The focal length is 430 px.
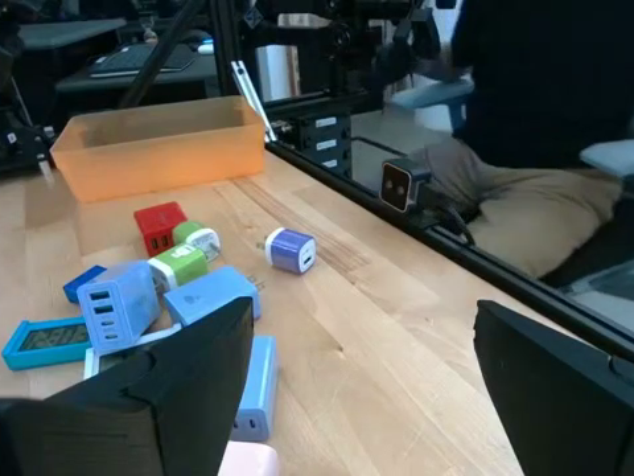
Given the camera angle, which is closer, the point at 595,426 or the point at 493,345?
the point at 595,426

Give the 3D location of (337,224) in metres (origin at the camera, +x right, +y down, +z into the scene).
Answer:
(0.022, -0.014, 0.447)

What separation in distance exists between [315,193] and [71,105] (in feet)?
2.243

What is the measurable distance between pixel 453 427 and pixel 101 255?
0.350 meters

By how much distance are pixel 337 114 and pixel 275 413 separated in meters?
0.694

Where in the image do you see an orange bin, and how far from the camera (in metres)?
(153, 150), 0.516 metres

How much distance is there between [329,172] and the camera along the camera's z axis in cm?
56.0

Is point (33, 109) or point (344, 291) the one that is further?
point (33, 109)

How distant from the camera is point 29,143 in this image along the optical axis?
0.629m

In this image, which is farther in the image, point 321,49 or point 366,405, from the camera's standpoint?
point 321,49

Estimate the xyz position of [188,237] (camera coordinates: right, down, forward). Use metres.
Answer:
(-0.114, 0.000, 0.379)

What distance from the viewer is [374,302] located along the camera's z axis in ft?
1.103

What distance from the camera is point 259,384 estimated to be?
238mm

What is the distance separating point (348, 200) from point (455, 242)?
0.145m

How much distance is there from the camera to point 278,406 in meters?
0.256

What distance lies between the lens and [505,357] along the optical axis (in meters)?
0.089

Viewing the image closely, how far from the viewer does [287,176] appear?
22.22 inches

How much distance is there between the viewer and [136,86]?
25.92 inches
